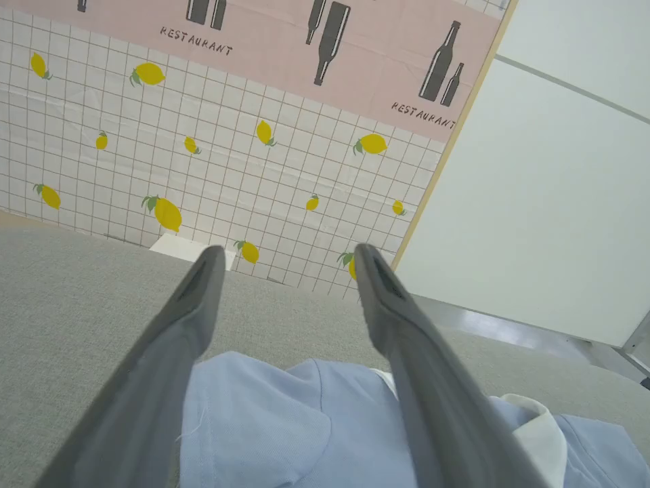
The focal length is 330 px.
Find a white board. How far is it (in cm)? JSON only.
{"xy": [565, 222], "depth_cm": 111.5}
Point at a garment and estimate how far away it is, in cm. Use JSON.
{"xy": [300, 425], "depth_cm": 23.0}
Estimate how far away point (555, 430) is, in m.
0.278
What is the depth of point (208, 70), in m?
0.807
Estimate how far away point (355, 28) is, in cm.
76.5
